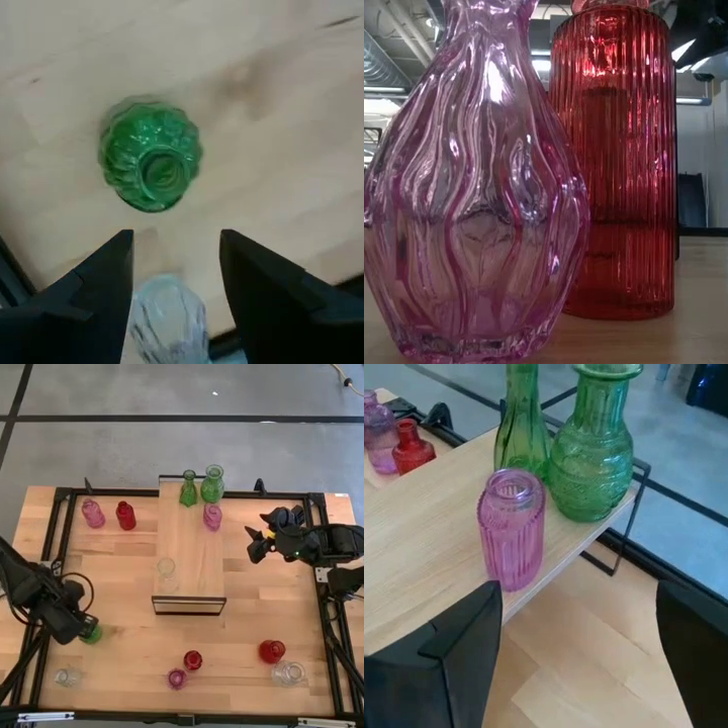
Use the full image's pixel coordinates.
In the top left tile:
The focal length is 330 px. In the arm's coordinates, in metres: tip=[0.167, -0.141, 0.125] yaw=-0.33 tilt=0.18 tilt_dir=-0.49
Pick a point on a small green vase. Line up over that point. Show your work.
Small green vase: pixel (152, 167)
Spot straight below the gripper: (139, 168)
Offset right in the picture ≈ 0.008 m
Offset up in the picture ≈ 0.001 m
Picture right, in the arm's axes = (cos(yaw), sin(yaw)) = (cos(-0.33), sin(-0.33)) = (0.946, -0.324)
Picture up, in the arm's axes = (-sin(yaw), cos(yaw)) = (0.324, 0.946)
Move = offset right * picture right + offset up * picture up = 0.008 * (0.946, -0.324) + 0.001 * (0.324, 0.946) = (0.008, -0.002) m
New position = tip + move = (0.167, -0.141) + (0.008, -0.002) = (0.175, -0.143) m
Length of the move = sqrt(0.008^2 + (-0.002)^2) = 0.008 m
Lined up before moving (within 0.02 m)? 0.008 < 0.02, so yes
